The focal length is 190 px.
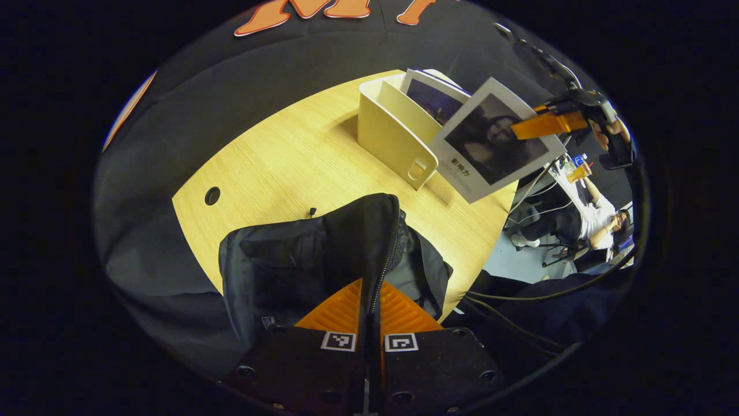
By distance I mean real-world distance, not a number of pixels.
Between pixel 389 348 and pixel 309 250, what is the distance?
27.4 centimetres

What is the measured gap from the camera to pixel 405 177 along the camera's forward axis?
42.3 centimetres

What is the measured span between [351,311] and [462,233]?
15.74 inches

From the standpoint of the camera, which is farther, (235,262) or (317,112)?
(317,112)

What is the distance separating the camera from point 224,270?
10.04 inches

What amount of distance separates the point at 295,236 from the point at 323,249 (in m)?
0.058

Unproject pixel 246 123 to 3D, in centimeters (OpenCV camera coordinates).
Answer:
(-36.8, -30.4, 41.0)

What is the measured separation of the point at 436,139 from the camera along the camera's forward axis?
0.299 meters

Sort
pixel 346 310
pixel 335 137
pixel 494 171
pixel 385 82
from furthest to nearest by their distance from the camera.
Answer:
pixel 335 137
pixel 385 82
pixel 494 171
pixel 346 310

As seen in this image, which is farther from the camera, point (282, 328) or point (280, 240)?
point (280, 240)

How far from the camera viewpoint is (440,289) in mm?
310

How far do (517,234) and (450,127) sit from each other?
4.504 ft

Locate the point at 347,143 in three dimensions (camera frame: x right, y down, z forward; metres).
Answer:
(-0.054, -0.208, 0.456)

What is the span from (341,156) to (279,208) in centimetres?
20.7

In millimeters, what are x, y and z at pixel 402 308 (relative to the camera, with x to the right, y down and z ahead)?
(21, 65, 95)

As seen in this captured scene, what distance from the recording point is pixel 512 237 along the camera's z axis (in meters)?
1.126

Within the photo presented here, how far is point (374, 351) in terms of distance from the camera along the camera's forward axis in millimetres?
61

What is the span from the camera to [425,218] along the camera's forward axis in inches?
16.17

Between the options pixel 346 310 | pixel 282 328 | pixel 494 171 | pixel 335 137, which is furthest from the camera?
pixel 335 137

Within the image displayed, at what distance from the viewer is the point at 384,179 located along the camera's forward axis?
1.411 feet

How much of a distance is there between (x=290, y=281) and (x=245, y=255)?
10.3 centimetres

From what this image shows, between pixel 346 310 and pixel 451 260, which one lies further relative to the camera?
pixel 451 260

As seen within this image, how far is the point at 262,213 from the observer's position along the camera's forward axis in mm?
369
